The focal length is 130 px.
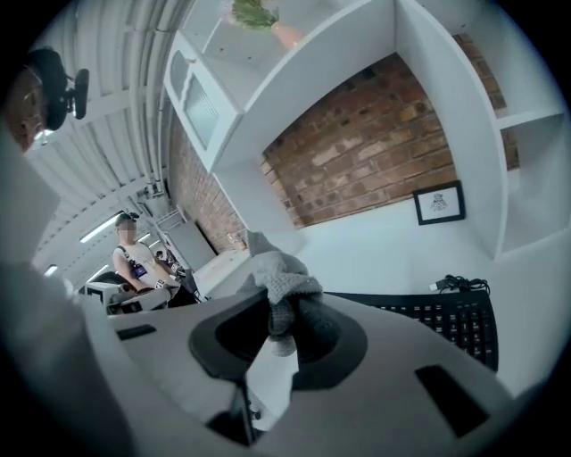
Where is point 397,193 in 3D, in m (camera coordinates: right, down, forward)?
(0.426, -0.119, 0.414)

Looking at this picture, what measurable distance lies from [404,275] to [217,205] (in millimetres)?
1533

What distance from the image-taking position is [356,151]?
1.418ft

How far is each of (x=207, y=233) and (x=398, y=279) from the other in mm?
2506

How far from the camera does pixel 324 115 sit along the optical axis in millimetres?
421

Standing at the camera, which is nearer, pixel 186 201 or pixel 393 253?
pixel 393 253

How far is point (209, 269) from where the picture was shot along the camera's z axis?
1.40 metres

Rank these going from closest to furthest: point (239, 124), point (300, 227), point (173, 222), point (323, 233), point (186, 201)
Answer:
point (239, 124)
point (323, 233)
point (300, 227)
point (186, 201)
point (173, 222)

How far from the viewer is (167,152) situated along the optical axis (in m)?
1.62

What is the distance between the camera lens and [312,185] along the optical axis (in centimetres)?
61.6

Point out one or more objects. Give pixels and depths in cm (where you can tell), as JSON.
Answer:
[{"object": "cloth", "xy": [276, 278], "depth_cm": 9.3}, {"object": "person", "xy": [134, 259]}]

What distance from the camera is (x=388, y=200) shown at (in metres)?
0.45

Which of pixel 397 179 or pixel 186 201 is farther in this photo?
pixel 186 201

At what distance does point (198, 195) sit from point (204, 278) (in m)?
1.03

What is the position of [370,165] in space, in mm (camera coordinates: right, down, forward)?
(321, -220, 428)

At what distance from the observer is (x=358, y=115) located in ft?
1.18

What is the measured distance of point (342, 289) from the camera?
0.32 meters
